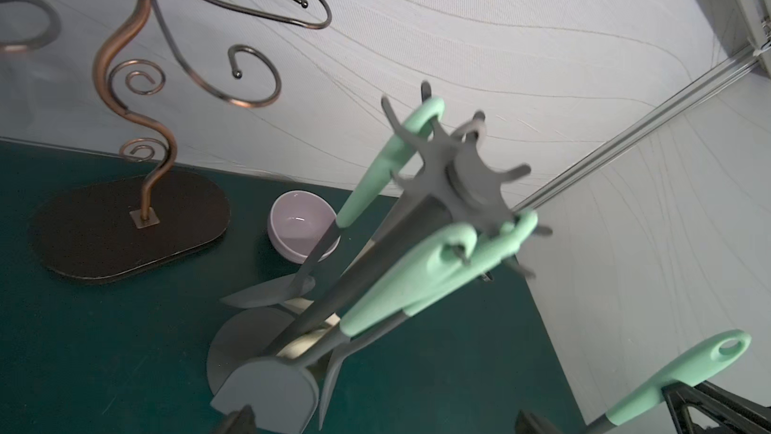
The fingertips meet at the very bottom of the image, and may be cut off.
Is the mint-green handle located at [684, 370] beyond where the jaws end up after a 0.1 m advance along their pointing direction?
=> Yes
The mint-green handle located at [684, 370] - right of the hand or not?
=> Yes
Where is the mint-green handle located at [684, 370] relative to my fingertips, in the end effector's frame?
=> Right: 0.246 m; down: 0.111 m; forward: 0.128 m
